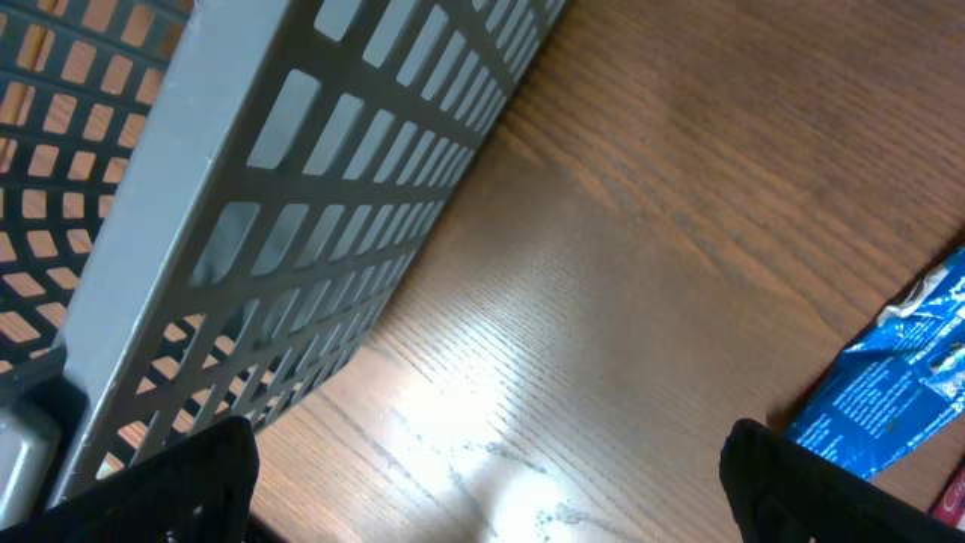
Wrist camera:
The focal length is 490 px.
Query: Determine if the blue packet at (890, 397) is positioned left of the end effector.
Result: no
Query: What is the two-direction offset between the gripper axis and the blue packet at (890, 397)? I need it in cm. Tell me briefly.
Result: It's 22.9 cm right and 11.2 cm down.
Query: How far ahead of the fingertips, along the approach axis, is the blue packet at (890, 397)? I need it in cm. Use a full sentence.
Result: Moving straight along its axis, the tool tip reaches the level of the blue packet at (890, 397) after 14.5 cm.
